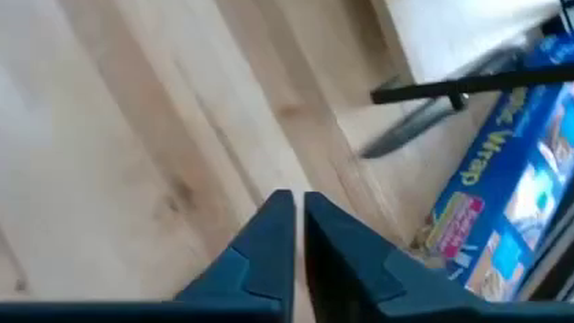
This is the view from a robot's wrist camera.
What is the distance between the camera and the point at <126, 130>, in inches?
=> approx. 9.8 inches
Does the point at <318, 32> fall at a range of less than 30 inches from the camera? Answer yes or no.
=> yes
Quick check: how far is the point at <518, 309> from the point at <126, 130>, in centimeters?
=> approx. 24.2 centimeters
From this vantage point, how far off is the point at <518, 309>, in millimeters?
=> approx. 37 millimeters
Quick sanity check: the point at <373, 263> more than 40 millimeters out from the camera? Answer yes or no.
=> yes
